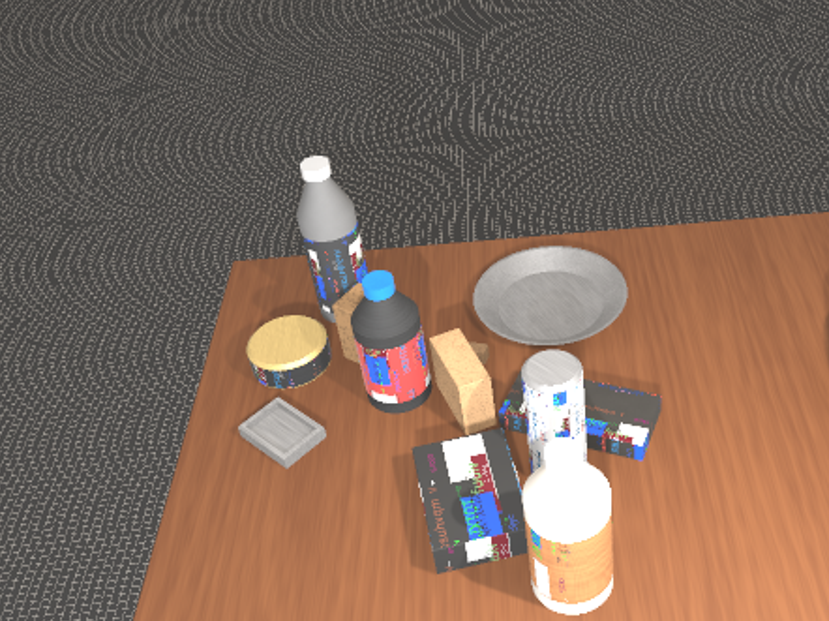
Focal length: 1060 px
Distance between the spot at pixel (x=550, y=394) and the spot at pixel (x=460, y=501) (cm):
13
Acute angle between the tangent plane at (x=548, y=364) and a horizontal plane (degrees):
0
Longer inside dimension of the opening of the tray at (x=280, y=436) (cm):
6
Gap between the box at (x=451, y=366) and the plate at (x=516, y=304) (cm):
5
